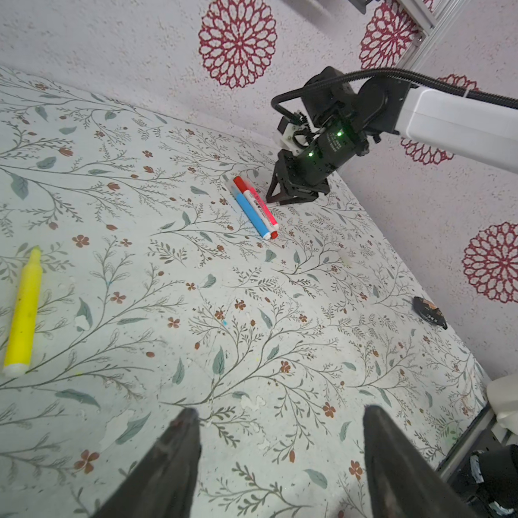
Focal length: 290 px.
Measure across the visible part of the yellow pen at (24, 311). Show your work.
True size ≈ 11.9 cm
Edge pixels: (14, 377), (36, 246)
Apparent size = √((36 - 14)² + (377 - 246)²) = 133 px
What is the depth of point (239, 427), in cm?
29.6
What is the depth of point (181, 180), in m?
0.491
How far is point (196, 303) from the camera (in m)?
0.359
